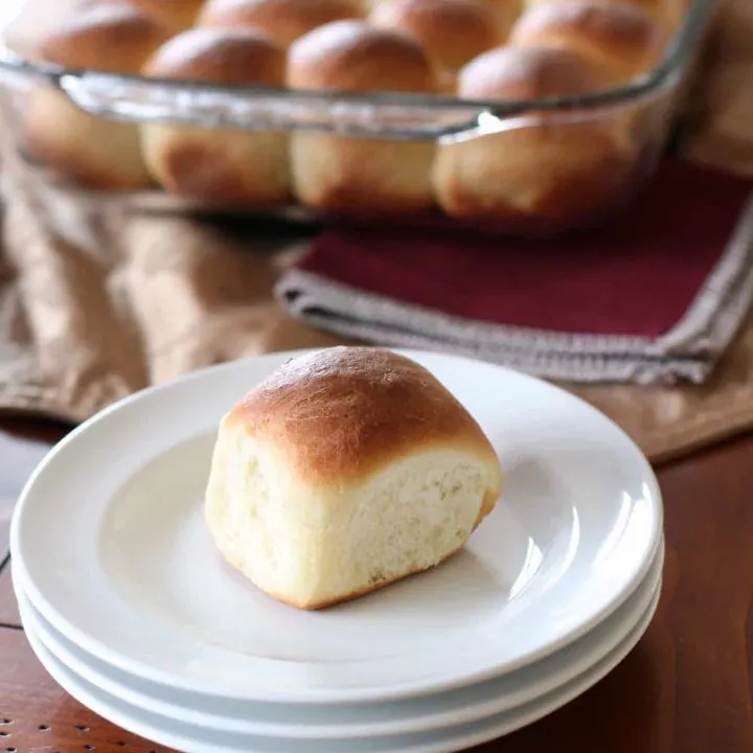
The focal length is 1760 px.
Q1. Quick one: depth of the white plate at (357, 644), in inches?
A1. Roughly 16.8 in.

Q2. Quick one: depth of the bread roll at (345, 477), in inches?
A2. Roughly 17.2 in.

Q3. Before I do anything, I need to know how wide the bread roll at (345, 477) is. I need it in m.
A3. 0.062 m or so.

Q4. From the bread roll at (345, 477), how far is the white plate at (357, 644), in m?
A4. Straight line: 0.041 m.

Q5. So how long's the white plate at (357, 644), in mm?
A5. Roughly 163 mm at its longest.

